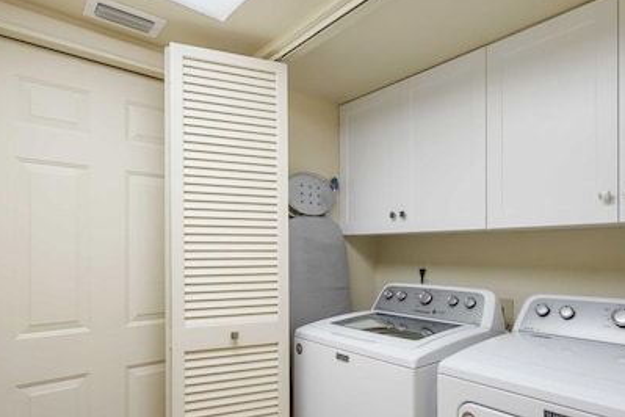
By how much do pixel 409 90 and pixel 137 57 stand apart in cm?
124

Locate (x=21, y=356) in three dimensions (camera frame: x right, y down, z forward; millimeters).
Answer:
(-1070, 554, 1552)

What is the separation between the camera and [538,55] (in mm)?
1609

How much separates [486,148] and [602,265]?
27.1 inches

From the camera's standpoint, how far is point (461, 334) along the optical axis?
1.58 meters

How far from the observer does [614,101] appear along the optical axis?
1397mm

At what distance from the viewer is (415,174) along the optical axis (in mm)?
2023

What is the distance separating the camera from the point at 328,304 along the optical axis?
7.39 feet

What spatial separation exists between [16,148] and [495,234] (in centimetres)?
208

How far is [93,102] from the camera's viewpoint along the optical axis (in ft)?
5.91

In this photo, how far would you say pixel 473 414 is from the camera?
3.89ft

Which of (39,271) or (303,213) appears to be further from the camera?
(303,213)

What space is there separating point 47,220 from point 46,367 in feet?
1.85

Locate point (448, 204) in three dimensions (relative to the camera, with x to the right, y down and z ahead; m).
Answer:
(0.62, -0.01, 1.86)

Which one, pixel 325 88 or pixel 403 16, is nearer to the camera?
pixel 403 16

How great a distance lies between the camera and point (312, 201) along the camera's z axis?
2340 millimetres

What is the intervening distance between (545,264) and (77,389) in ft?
6.78

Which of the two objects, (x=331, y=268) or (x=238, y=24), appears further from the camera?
(x=331, y=268)

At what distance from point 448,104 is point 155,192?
1.37 metres

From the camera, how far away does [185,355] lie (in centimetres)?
160

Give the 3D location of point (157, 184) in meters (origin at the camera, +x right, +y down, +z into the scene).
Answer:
(-0.68, -0.10, 1.91)
